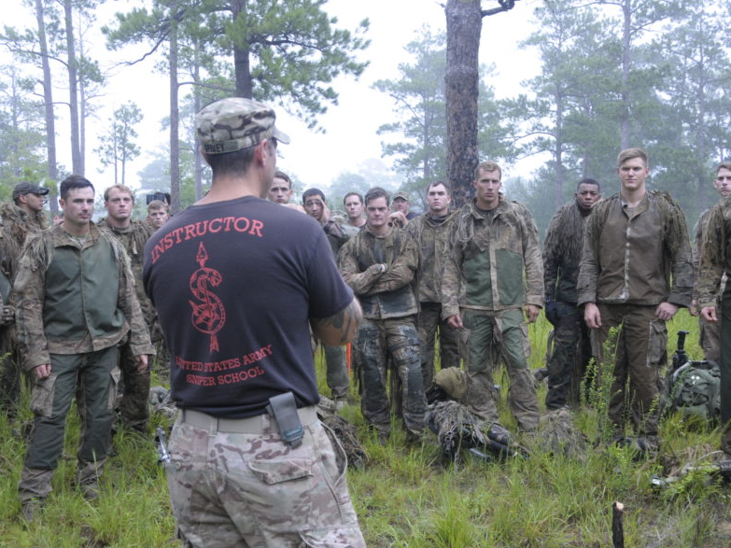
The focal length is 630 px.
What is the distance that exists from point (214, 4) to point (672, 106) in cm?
2711

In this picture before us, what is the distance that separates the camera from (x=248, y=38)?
1251cm

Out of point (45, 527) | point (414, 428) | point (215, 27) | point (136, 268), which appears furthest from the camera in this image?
point (215, 27)

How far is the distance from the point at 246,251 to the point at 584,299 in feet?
13.3

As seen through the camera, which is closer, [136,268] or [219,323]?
[219,323]

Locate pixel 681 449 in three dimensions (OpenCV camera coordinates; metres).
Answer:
(2.38, 1.32, 4.70)

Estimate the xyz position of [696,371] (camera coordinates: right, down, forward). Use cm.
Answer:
(290, 85, 549)

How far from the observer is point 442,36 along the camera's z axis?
38418 mm

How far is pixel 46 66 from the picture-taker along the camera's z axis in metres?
25.6

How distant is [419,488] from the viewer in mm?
4374

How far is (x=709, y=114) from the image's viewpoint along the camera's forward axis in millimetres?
35554

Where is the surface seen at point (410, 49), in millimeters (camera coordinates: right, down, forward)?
(2757, -13806, 39231)

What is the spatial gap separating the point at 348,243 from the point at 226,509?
4.10 meters

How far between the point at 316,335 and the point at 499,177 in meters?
3.62

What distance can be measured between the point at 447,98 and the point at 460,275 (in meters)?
3.97

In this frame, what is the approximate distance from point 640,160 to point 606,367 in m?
1.65

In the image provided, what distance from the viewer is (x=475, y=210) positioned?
5604 millimetres

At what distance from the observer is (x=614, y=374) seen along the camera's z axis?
5.22m

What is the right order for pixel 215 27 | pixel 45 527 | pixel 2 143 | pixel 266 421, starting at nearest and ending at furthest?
1. pixel 266 421
2. pixel 45 527
3. pixel 215 27
4. pixel 2 143

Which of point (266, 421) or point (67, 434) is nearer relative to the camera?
point (266, 421)

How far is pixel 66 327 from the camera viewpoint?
14.2 feet

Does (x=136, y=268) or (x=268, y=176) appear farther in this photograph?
(x=136, y=268)

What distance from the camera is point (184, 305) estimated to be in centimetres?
191
